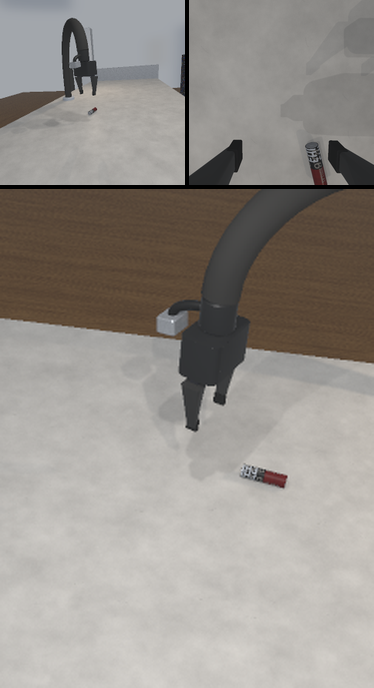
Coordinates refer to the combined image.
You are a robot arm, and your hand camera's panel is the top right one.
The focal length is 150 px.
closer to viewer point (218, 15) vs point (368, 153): point (218, 15)
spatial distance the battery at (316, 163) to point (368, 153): 3.8 inches
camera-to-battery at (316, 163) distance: 9.5 inches
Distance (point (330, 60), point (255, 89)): 5.0 inches
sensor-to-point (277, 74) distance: 9.6 inches
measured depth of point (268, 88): 9.7 inches
